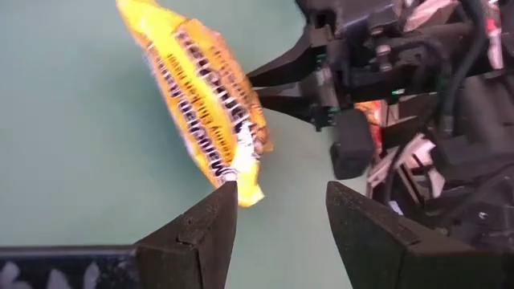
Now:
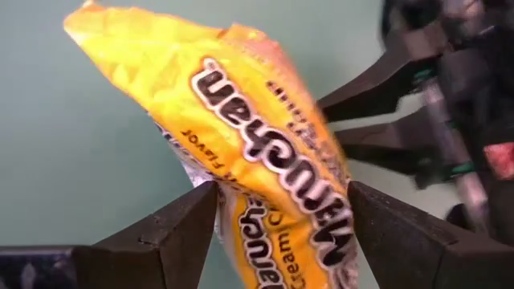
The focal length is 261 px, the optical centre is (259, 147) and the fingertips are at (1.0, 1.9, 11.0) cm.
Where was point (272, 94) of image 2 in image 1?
[213, 52]
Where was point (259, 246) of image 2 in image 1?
[206, 141]
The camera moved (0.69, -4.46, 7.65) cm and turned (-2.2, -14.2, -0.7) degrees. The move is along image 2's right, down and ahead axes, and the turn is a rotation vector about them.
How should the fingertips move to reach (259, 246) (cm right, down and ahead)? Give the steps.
Match in image 1: (206, 141)
Lens distortion: small
Without the rotation = (206, 141) rotated by (2.2, 14.2, 0.7) degrees = (272, 131)
Disparity in y = 131 - 246 = -115 px
Pixels from centre = 131 - 147 = -16 px
Depth = (focal length * move down - pixels from centre * move ahead) / disparity = (261 * (-4.46) - (-16) * 7.65) / (-115) = (-1164.06 - (-122.4)) / (-115) = -1041.66 / (-115) = 9.1 cm
Right of the camera = (x - centre x) * depth / focal length = (259 - 259) * 9.1 / 261 = 0.0 cm
Down from the camera = (y - centre y) * depth / focal length = (246 - 147) * 9.1 / 261 = 3.5 cm
From the fingertips = (right, down, depth) - fingertips = (0.0, 3.5, 9.1) - (1.0, 1.9, 11.0) = (-1.0, 1.6, -1.9) cm
Between the fingers? yes
